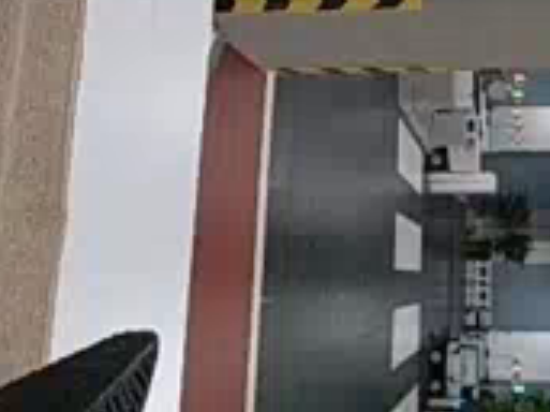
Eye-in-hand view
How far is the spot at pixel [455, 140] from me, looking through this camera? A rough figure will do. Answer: About 873 centimetres from the camera.
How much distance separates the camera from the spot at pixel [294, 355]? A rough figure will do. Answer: It's 373 centimetres away.
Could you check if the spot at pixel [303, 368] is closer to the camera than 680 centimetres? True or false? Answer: true
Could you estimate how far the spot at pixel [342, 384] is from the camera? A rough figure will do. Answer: Somewhere near 474 centimetres.
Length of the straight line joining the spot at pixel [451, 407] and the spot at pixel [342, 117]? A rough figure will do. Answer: It's about 567 centimetres.
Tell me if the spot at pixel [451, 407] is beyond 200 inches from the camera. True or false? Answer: true
